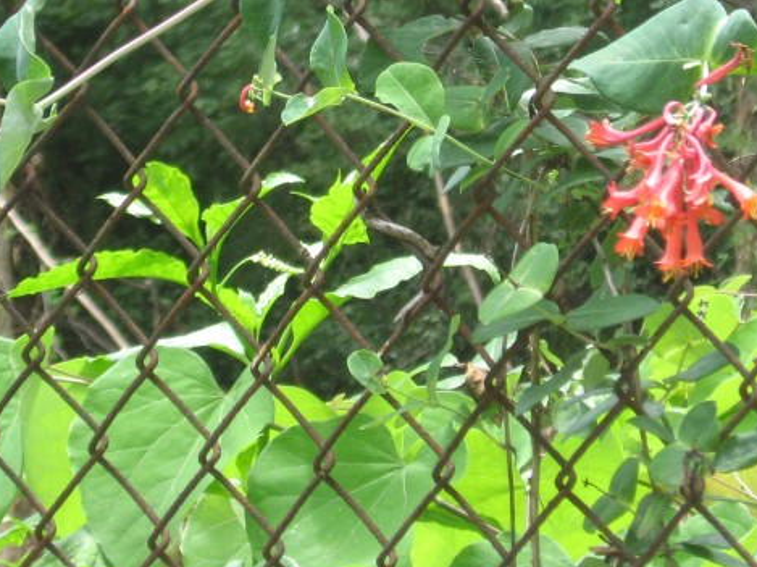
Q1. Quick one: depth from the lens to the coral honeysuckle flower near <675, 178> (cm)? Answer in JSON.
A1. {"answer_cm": 100.3}

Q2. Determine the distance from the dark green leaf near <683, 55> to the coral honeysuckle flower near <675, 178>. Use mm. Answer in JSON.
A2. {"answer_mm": 58}

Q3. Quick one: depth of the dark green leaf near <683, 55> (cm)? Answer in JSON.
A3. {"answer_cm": 103.6}

